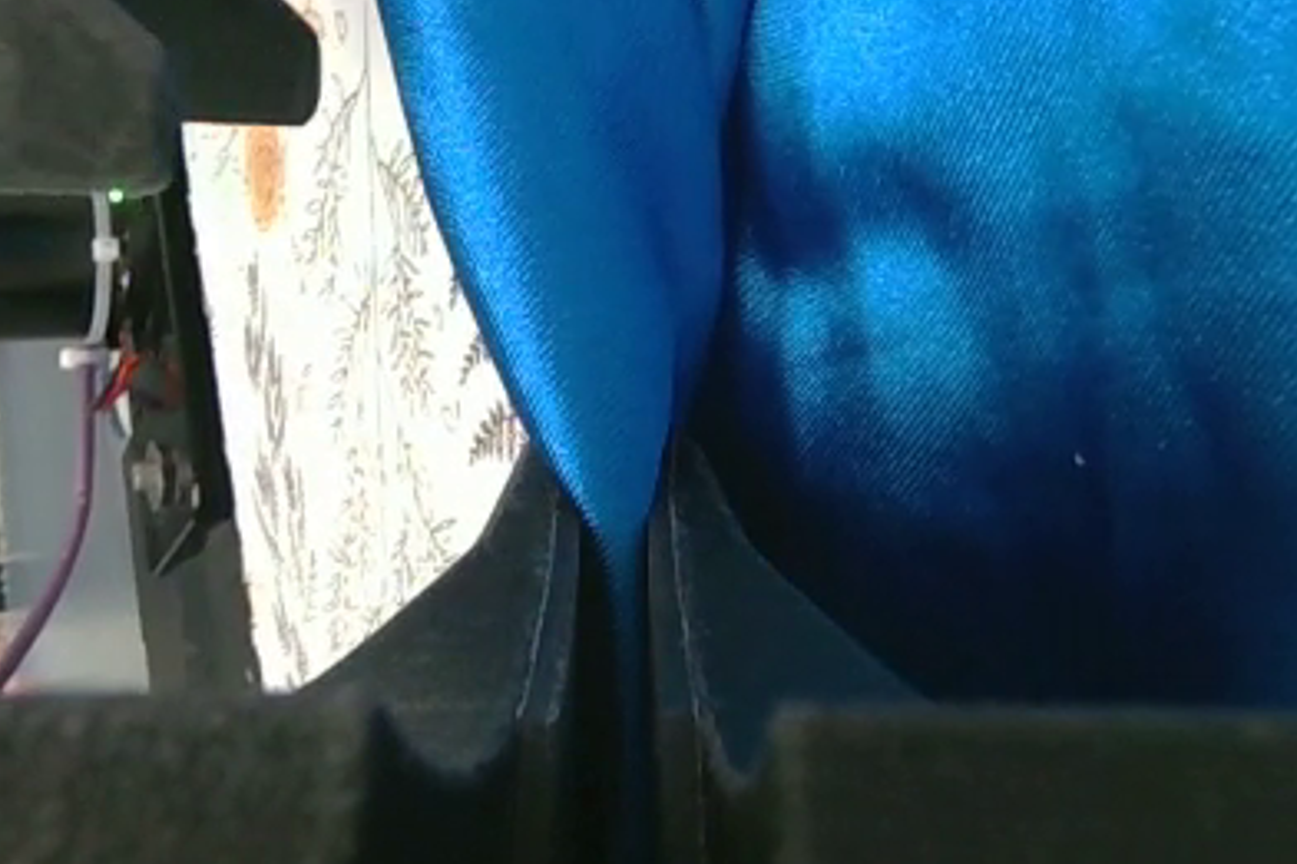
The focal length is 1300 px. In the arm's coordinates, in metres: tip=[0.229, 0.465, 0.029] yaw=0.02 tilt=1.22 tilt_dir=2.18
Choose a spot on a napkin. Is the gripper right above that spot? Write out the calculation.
Napkin: at (1166, 153)
Spot straight below the gripper: (691, 462)
Error right in the picture ≈ 0.065 m
Error up in the picture ≈ 0.029 m
Picture right, in the arm's axes = (cos(yaw), sin(yaw)) = (cos(0.02), sin(0.02)) = (1.000, 0.020)
Picture up, in the arm's axes = (-sin(yaw), cos(yaw)) = (-0.020, 1.000)
Move = error right · picture right + error up · picture up = 0.065 · (1.000, 0.020) + 0.029 · (-0.020, 1.000) = (0.064, 0.030) m
Goal = tip + move = (0.229, 0.465) + (0.064, 0.030) = (0.293, 0.495) m
Distance to move = √(0.064² + 0.030²) = 0.071 m
Lined up (within 0.02 m)? 0.071 ≥ 0.02, so no
